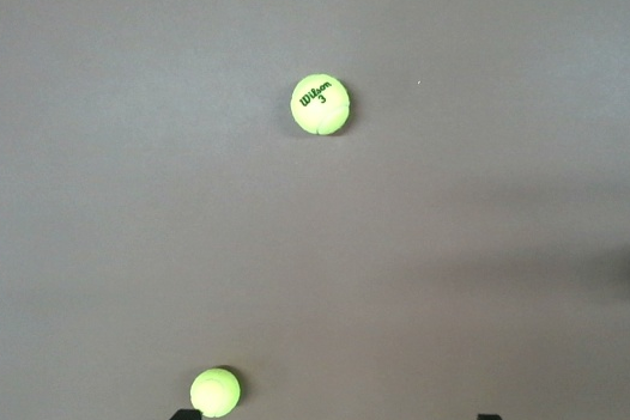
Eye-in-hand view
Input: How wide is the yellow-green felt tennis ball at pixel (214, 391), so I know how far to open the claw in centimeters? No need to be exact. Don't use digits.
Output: seven centimetres
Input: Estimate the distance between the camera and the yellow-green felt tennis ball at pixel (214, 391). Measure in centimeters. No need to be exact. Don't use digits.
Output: sixty-four centimetres
